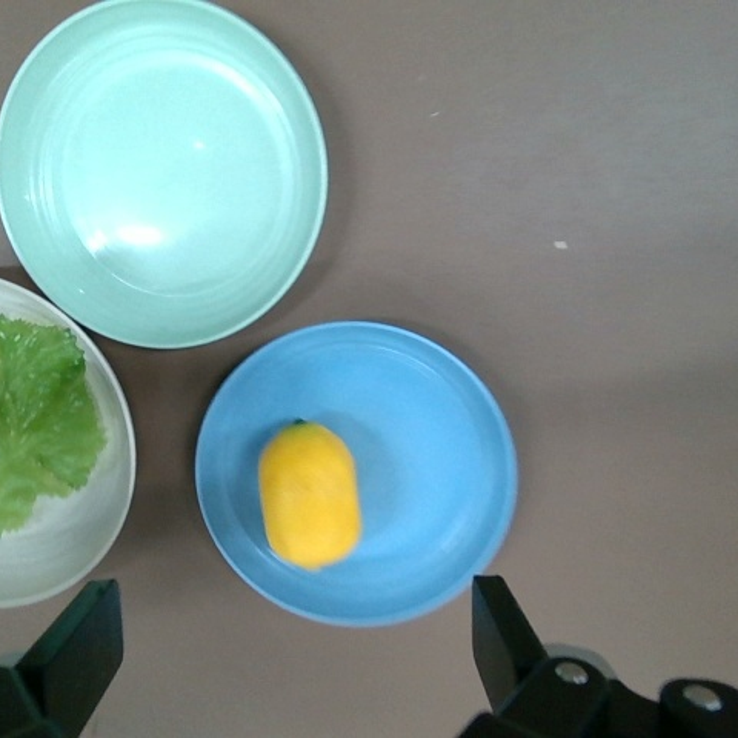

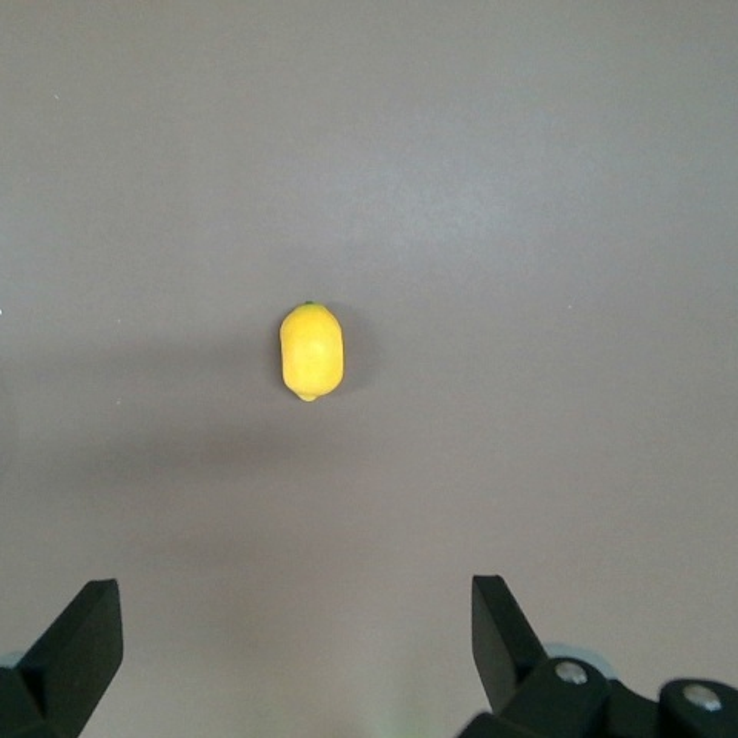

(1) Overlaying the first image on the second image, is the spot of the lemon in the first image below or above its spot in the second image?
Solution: below
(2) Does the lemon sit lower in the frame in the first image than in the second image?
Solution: yes
